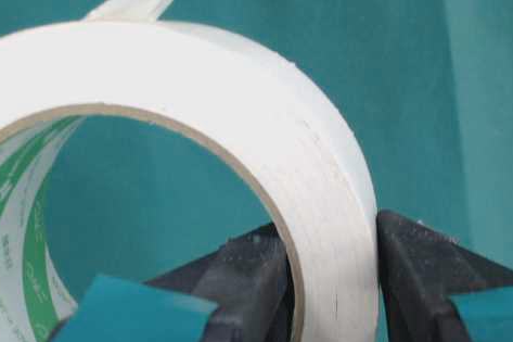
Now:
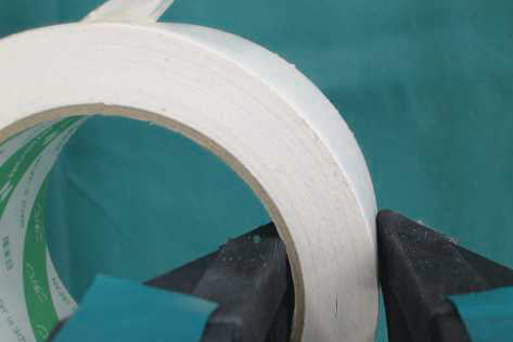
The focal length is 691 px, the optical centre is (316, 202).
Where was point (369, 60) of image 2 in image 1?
out of view
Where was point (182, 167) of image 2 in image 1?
hidden
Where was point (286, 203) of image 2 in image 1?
moved
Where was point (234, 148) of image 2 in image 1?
moved
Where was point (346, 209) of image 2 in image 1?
moved
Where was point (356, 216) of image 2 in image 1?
moved
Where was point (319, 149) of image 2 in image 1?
moved
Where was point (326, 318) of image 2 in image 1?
moved
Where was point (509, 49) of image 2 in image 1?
out of view
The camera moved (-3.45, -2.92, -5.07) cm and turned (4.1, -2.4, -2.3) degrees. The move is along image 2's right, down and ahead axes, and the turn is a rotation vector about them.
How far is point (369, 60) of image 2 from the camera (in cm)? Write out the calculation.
In image 1: out of view, so can't triangulate
Estimated depth ≈ 35.6 cm
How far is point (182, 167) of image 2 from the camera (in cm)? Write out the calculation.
In image 1: hidden, so can't triangulate
Estimated depth ≈ 35.5 cm
